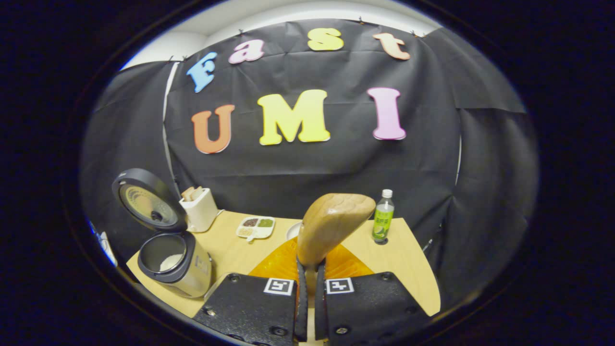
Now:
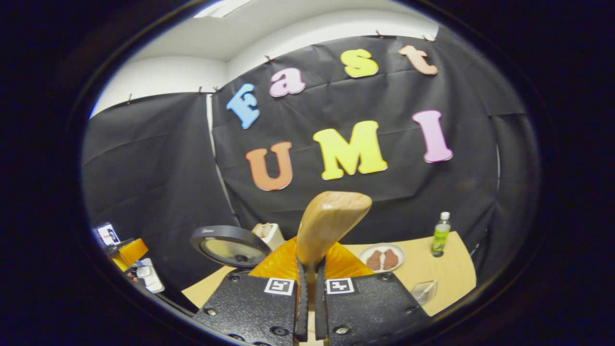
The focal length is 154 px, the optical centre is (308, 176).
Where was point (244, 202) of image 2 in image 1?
[183, 166]
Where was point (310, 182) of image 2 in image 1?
[247, 146]
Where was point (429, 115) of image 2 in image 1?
[386, 92]
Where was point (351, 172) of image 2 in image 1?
[290, 139]
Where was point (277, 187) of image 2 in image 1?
[215, 150]
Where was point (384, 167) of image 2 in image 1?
[326, 137]
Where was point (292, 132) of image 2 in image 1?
[239, 96]
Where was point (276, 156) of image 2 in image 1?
[218, 119]
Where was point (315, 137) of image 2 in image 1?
[259, 101]
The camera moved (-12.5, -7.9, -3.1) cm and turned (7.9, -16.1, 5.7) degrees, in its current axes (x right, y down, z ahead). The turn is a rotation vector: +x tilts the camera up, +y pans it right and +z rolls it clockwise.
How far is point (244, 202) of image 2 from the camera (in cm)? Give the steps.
Match in image 1: (183, 166)
Lens distortion: too large to triangulate
Depth by eye ≈ 100.4 cm
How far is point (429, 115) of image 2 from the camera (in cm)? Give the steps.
Match in image 1: (386, 92)
Lens distortion: too large to triangulate
Depth by eye ≈ 55.3 cm
